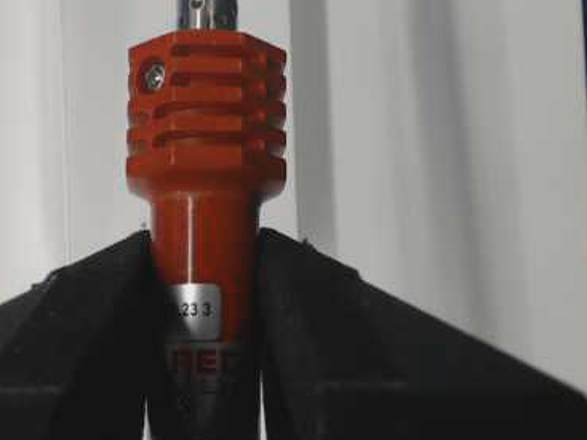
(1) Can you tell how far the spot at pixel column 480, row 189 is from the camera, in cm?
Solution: 27.5 centimetres
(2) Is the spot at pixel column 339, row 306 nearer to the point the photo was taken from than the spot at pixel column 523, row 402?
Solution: No
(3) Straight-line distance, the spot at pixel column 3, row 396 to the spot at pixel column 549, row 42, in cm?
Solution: 23.1 centimetres
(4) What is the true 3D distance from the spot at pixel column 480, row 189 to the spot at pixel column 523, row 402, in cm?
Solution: 20.0 centimetres
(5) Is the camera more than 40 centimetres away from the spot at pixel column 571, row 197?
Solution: No
